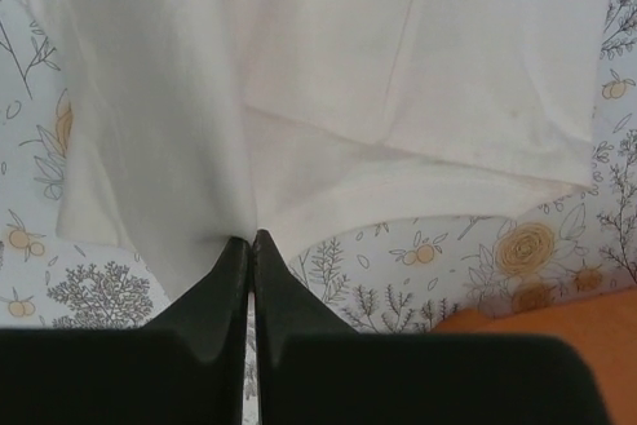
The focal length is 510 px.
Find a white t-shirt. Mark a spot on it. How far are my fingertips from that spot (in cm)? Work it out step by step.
Where the fingertips would meet: at (249, 228), depth ≈ 14.9 cm
White t-shirt: at (318, 41), depth ≈ 25.4 cm
Forward = object depth − fingertip depth = 25.4 − 14.9 = 10.5 cm
Right of the fingertips ≈ 3.4 cm
Down from the fingertips ≈ -8.0 cm
Distance = √(forward² + right² + down²) = √(10.5² + 3.4² + (-8.0)²) = 13.6 cm
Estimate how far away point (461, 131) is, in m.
0.28
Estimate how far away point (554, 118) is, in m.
0.28
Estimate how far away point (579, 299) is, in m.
0.34
